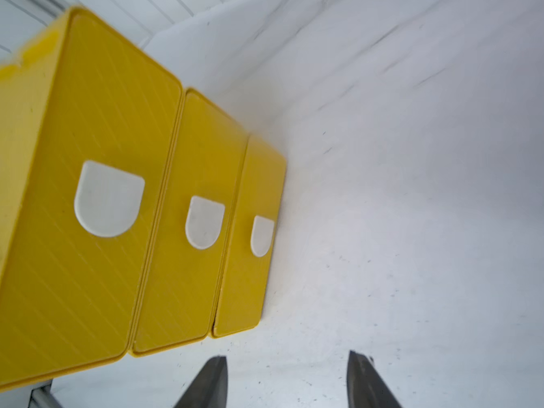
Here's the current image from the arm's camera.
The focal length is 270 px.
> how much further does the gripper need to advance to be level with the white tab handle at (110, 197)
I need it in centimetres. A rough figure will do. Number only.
9
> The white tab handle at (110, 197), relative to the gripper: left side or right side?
left
